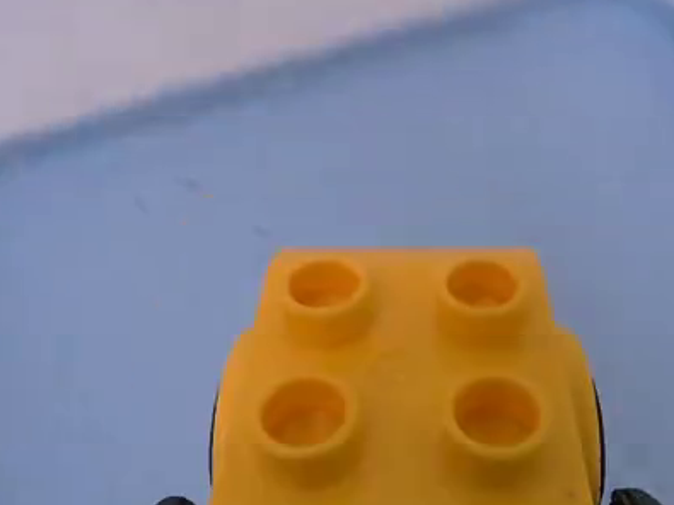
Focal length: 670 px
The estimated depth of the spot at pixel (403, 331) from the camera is 3 in.
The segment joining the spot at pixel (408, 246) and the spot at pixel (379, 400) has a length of 6 in.
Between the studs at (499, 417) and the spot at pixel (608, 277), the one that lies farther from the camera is the spot at pixel (608, 277).
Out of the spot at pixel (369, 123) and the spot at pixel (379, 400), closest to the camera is the spot at pixel (379, 400).
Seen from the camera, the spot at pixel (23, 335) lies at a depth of 9 in.
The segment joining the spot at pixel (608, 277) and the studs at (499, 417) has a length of 6 in.
